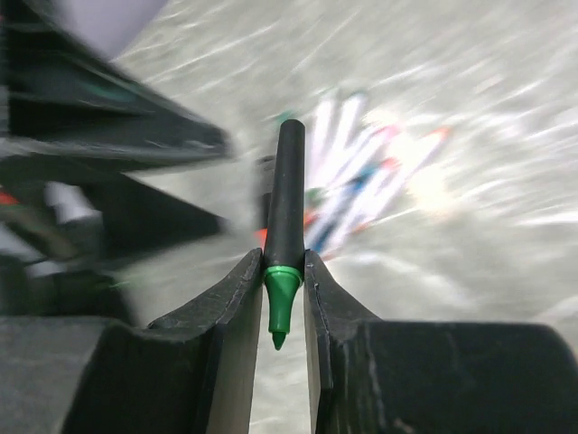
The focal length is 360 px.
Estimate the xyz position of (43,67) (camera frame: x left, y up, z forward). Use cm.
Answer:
(10.1, 5.9, 14.1)

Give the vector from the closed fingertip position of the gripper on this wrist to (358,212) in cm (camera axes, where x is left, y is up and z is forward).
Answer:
(-6.1, 2.1, 17.0)

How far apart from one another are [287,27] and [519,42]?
217mm

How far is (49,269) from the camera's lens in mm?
378

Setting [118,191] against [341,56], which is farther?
[341,56]

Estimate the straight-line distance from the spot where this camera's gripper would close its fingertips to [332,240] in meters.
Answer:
0.181

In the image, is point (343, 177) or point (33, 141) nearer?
point (33, 141)

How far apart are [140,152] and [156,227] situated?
0.097 meters

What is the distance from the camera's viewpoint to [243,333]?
0.219ft

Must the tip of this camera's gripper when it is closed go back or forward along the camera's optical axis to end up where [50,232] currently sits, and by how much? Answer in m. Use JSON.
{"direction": "forward", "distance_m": 0.024}

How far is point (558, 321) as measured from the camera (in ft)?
0.873

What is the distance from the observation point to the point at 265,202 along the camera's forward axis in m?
0.349

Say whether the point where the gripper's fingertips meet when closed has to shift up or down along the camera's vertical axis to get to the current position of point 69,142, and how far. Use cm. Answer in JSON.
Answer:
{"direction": "up", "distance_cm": 4.6}

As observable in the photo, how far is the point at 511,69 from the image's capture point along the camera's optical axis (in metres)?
0.292

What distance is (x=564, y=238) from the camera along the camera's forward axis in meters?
0.269

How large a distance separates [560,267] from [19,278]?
0.468 metres

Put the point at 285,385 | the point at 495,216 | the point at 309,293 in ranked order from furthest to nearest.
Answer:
1. the point at 495,216
2. the point at 309,293
3. the point at 285,385

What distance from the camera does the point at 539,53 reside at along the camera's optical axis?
28.6 centimetres

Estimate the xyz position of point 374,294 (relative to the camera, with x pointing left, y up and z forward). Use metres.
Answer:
(-0.070, -0.070, 0.317)

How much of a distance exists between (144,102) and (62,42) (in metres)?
0.040

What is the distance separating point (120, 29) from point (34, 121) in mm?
418

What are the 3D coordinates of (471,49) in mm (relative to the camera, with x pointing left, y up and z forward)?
(-153, 144, 305)

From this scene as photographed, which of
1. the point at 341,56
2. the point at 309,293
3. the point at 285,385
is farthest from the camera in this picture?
the point at 341,56

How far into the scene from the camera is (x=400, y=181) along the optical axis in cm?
31.4

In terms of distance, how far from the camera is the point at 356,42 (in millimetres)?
344
